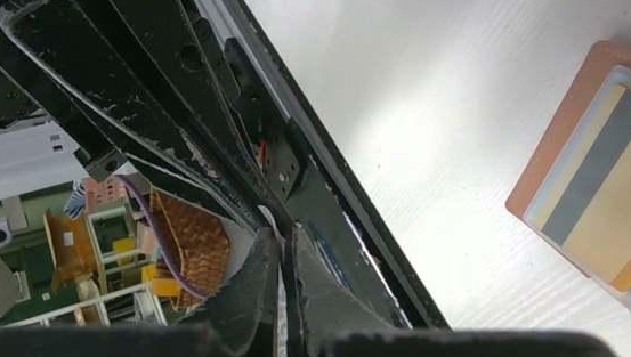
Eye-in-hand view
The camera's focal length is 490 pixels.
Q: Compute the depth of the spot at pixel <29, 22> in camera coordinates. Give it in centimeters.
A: 13.9 cm
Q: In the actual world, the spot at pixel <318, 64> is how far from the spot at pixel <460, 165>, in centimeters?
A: 17.2 cm
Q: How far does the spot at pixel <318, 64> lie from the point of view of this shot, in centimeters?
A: 43.4 cm
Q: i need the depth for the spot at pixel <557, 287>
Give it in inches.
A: 11.0 in
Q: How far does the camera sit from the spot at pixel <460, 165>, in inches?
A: 12.6 in
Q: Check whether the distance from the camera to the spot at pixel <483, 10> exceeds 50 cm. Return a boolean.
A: false
